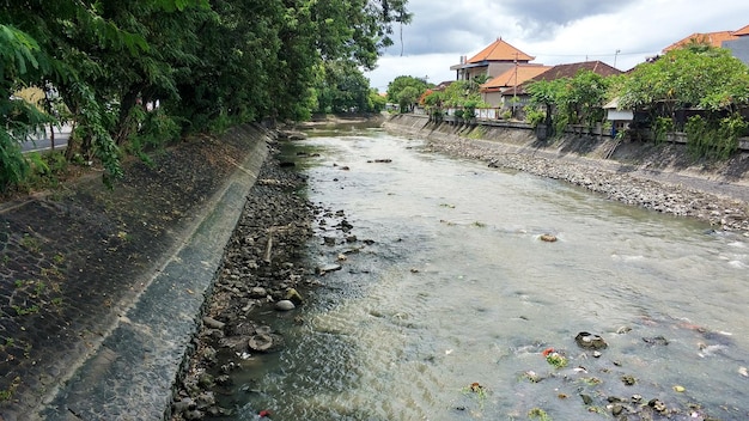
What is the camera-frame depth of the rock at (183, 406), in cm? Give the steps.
Opposite edges: (173, 408), (194, 401)
Physical size across the line of sight ≈ 28.5 cm
Size in the image = √((194 − 173)² + (408 − 401)²) = 22 px
Focal length ≈ 520 px
Depth = focal length × physical size / size in the image = 520 × 28.5 / 22 = 673.6 cm
